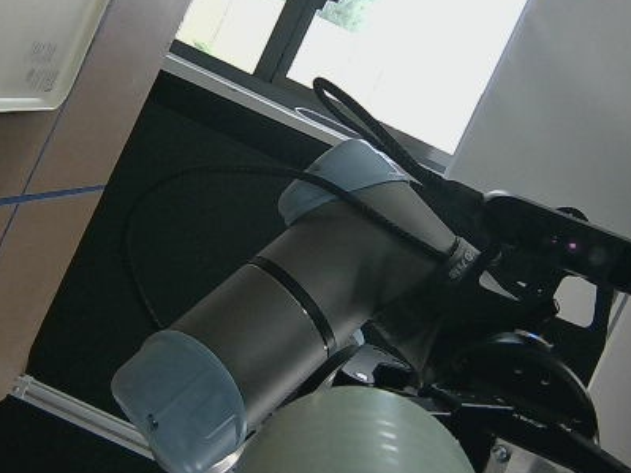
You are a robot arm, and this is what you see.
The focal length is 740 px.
more distant of point (x=220, y=431) / point (x=87, y=147)	Point (x=87, y=147).
